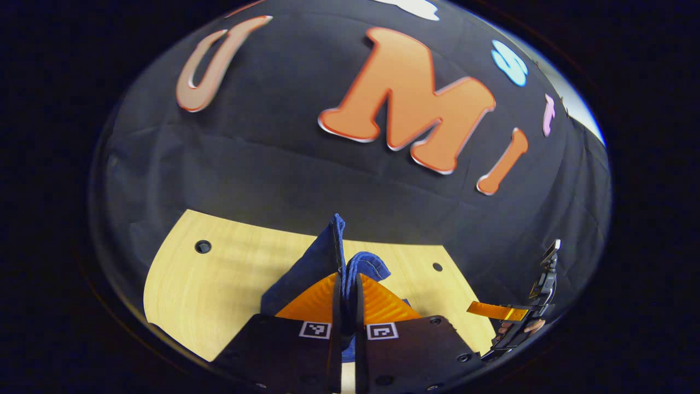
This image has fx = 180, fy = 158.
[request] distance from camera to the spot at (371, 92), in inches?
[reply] 9.9 inches
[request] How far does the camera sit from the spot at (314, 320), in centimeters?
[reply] 6.8 centimeters
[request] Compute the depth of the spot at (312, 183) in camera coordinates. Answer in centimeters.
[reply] 38.5 centimeters
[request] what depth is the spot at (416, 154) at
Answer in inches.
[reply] 14.0 inches
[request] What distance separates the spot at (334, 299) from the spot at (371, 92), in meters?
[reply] 0.329 meters
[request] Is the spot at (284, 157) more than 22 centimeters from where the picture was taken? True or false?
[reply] true
